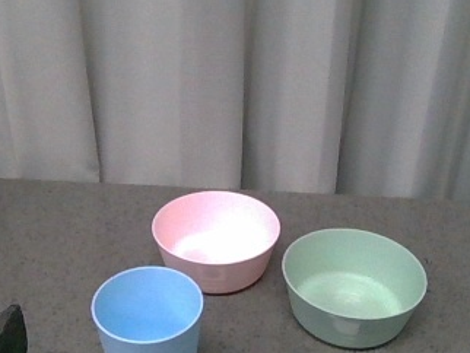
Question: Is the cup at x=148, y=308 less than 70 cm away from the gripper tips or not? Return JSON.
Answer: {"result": true}

